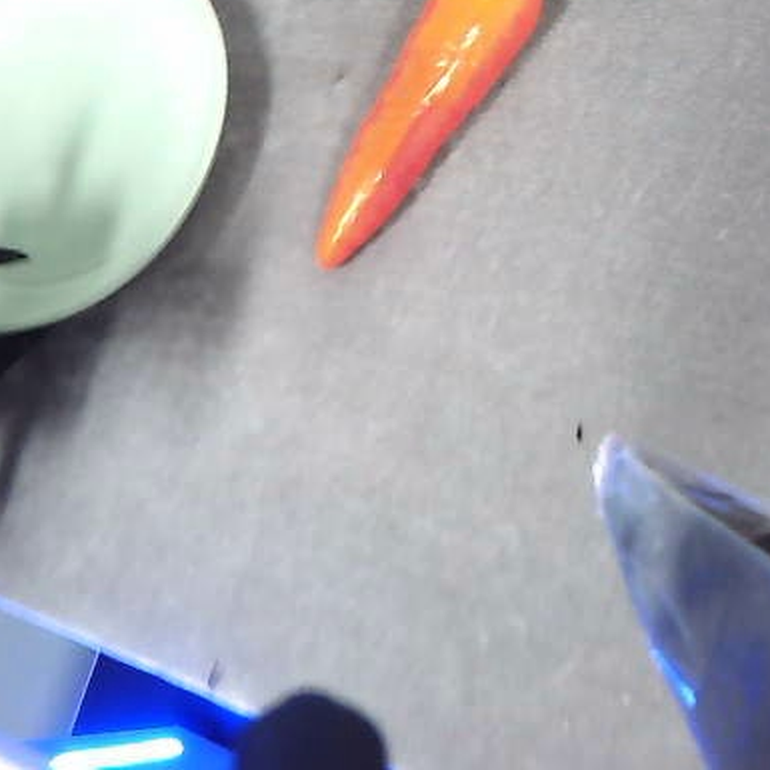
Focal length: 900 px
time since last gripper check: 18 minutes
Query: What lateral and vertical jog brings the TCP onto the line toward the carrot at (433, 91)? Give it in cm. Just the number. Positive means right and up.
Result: [5.3, 1.7]
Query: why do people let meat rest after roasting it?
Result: resting helps the meat hold onto its juices when you cut it.
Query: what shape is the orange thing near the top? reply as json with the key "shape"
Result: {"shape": "long and tapered"}
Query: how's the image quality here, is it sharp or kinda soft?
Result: it's a bit soft and grainy, with some bright blown-out spots.
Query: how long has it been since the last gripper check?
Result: 18 minutes
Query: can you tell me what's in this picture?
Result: a shiny orange carrot-like object and part of a pale green rounded dish sit on a grey surface, with a gripper tip at the right and a blue glow at the bottom left.
